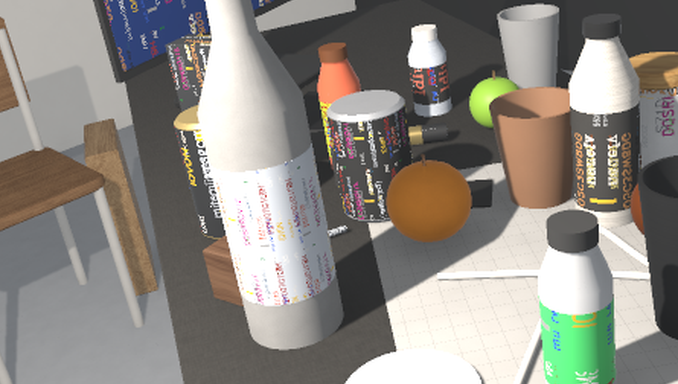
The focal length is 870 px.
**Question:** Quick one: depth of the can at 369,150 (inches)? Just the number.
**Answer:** 31.1

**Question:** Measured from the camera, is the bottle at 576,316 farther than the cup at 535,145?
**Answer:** no

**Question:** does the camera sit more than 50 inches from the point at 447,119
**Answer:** no

